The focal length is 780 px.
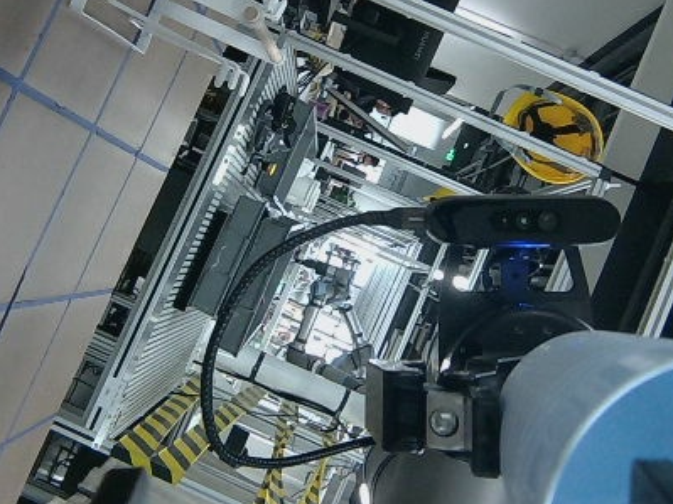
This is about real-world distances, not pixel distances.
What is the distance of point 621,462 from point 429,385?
8.2 centimetres

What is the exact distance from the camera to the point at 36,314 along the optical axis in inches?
41.94

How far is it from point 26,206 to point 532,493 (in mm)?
779

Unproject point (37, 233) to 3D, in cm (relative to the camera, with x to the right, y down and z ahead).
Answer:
(-35.9, -2.2, 93.7)

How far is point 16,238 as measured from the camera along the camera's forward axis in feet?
2.891

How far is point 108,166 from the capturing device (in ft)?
3.539

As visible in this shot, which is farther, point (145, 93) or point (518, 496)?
point (145, 93)

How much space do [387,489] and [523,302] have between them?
14.8 cm

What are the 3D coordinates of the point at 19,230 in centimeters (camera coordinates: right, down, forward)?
(-35.9, -2.5, 88.2)

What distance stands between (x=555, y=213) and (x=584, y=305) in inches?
1.79

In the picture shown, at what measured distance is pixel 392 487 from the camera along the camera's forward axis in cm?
42.9

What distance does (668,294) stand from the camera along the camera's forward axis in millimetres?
1412

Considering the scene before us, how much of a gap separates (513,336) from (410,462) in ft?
0.416

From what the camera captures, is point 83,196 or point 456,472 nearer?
point 456,472

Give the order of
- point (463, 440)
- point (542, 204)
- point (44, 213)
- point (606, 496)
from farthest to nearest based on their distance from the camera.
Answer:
point (44, 213)
point (542, 204)
point (463, 440)
point (606, 496)

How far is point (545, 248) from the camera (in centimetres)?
36.2

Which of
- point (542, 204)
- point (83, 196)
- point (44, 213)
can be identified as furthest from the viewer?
point (83, 196)

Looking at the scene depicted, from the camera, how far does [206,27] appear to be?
38.71 inches

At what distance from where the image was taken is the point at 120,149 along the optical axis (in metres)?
1.095

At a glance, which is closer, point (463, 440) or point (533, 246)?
point (463, 440)

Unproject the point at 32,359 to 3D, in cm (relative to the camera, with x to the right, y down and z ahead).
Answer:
(-43.9, 15.6, 113.9)

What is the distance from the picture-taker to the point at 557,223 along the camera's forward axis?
35.5cm

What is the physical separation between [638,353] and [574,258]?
0.526ft
